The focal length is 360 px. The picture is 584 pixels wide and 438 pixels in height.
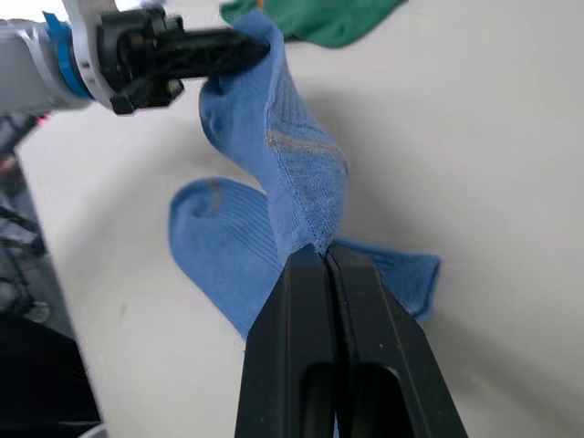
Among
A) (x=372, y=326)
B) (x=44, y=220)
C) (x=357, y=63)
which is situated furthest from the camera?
(x=44, y=220)

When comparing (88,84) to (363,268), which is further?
(88,84)

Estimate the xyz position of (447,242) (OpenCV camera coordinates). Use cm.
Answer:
(7.8, 1.2, 17.8)

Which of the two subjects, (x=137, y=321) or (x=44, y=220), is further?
(x=44, y=220)

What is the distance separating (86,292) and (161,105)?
17.6cm

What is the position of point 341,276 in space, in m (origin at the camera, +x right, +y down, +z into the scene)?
(0.010, 0.012, 0.073)

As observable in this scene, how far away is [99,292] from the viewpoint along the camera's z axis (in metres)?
0.30

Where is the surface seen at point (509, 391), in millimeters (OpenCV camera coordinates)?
(84, 67, 136)

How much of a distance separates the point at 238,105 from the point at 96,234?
215 mm

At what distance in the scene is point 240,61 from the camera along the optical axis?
233 mm

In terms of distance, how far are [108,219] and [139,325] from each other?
14.7 centimetres

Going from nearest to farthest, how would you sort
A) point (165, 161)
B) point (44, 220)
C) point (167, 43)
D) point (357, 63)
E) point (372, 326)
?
point (372, 326), point (167, 43), point (357, 63), point (165, 161), point (44, 220)

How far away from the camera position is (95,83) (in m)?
0.23

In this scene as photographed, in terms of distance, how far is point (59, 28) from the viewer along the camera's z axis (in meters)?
0.23

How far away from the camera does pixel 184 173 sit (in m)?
0.33

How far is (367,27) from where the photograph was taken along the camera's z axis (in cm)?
30.7

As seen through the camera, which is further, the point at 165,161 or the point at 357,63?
the point at 165,161

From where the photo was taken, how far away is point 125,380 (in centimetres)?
23.3

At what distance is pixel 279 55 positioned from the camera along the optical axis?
199 millimetres

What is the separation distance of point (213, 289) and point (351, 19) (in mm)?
267

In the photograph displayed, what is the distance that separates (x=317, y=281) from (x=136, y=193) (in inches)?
12.79

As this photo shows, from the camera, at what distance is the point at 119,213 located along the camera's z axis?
350mm

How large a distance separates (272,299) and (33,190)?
0.55m
